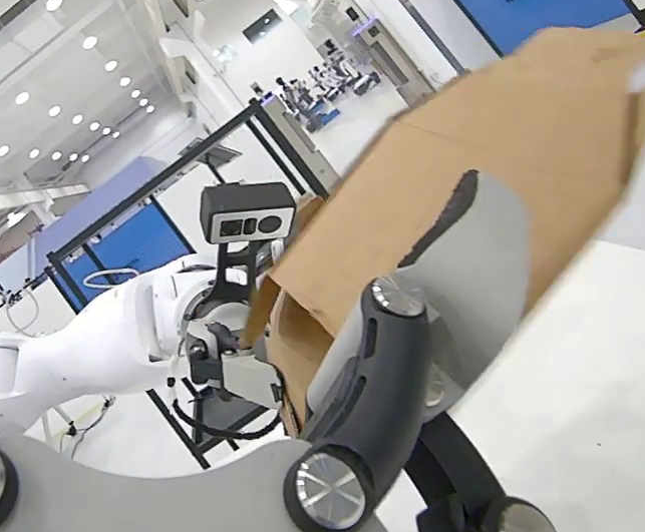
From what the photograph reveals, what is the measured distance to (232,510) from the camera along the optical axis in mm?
60

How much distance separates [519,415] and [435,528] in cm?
43.5

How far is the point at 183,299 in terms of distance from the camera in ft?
1.485

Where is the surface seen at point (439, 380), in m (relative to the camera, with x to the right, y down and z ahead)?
(0.019, 0.019, 0.096)

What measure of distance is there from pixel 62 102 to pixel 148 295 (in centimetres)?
624.8

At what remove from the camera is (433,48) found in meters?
3.756

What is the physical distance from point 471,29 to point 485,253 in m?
4.159

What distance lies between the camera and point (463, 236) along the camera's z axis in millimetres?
106

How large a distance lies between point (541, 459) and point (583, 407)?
0.055 m

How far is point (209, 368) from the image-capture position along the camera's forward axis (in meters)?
0.357

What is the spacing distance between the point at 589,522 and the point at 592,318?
202 mm

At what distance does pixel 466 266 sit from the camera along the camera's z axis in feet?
0.339

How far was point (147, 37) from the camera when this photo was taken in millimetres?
5600

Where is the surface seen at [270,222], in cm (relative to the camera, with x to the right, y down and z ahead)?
(-4.0, -2.9, 35.6)

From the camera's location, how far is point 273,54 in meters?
5.042

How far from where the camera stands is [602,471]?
0.411 m

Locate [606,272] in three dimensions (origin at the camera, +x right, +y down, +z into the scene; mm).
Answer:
(276, 4, 569)

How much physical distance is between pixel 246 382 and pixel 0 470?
0.298 m

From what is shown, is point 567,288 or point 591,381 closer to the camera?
point 591,381
